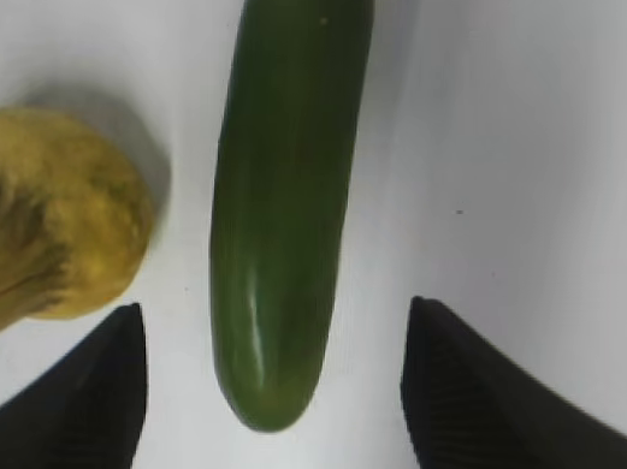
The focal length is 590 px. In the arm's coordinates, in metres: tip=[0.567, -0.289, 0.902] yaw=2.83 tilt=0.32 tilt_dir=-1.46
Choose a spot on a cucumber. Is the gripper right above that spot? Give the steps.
Cucumber: at (289, 131)
Spot straight below the gripper: (297, 269)
Offset right in the picture ~ -0.002 m
Offset up in the picture ~ 0.043 m
Picture right, in the arm's axes = (cos(yaw), sin(yaw)) = (cos(2.83), sin(2.83)) = (-0.952, 0.307)
Picture up, in the arm's axes = (-sin(yaw), cos(yaw)) = (-0.307, -0.952)
Move = offset right * picture right + offset up * picture up = -0.002 * (-0.952, 0.307) + 0.043 * (-0.307, -0.952) = (-0.011, -0.042) m
Target = tip + move = (0.567, -0.289) + (-0.011, -0.042) = (0.556, -0.331) m
Distance to move = sqrt((-0.011)**2 + (-0.042)**2) = 0.043 m
Lined up (within 0.02 m)? 0.043 >= 0.02, so no
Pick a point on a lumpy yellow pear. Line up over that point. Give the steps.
Lumpy yellow pear: at (37, 218)
Spot straight below the gripper: (297, 269)
Offset right in the picture ~ -0.073 m
Offset up in the picture ~ 0.018 m
Picture right, in the arm's axes = (cos(yaw), sin(yaw)) = (cos(2.83), sin(2.83)) = (-0.952, 0.307)
Picture up, in the arm's axes = (-sin(yaw), cos(yaw)) = (-0.307, -0.952)
Move = offset right * picture right + offset up * picture up = -0.073 * (-0.952, 0.307) + 0.018 * (-0.307, -0.952) = (0.064, -0.040) m
Target = tip + move = (0.567, -0.289) + (0.064, -0.040) = (0.631, -0.329) m
Distance to move = sqrt(0.064**2 + (-0.040)**2) = 0.075 m
Lined up before moving (within 0.02 m)? 0.075 >= 0.02, so no
